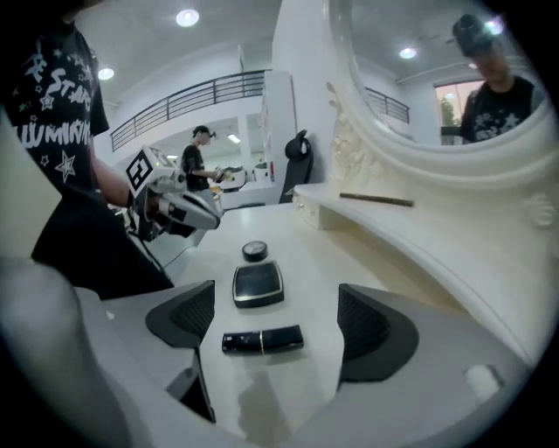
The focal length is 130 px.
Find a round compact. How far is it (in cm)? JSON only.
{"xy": [254, 250], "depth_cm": 23.5}
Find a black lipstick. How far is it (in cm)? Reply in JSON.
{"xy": [261, 340], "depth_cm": 9.2}
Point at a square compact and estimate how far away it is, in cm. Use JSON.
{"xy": [258, 284], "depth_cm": 15.8}
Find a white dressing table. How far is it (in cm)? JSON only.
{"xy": [368, 248], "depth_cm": 22.5}
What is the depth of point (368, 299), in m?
0.05
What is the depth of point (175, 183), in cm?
20.0
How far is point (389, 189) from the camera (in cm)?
20.5
